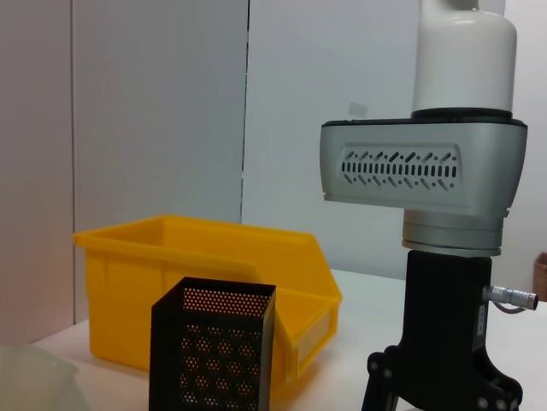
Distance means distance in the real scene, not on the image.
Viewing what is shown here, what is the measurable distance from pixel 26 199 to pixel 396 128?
38.8 centimetres

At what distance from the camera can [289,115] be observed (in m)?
0.898

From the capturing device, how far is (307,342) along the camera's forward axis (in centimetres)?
44.1

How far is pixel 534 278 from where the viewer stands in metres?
2.478

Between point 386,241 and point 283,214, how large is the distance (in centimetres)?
18.5

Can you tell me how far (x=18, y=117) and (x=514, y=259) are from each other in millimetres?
2513

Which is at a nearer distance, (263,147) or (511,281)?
(263,147)

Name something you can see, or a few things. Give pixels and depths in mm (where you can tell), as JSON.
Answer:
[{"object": "yellow bin", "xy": [129, 292], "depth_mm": 461}, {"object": "black mesh pen holder", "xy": [211, 354]}]

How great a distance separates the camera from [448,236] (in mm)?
255

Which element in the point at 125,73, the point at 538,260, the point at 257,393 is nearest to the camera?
the point at 257,393

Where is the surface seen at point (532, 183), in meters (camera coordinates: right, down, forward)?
(1.230, -0.113, 2.447)

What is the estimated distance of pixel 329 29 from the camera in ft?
2.815

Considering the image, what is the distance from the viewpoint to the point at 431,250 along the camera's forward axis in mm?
262

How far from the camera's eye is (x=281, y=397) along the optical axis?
1.455ft

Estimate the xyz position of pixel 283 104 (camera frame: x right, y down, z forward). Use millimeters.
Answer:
(27, -179, 900)

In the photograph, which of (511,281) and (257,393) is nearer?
(257,393)

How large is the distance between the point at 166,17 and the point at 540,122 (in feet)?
6.832

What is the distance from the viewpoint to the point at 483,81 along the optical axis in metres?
0.243
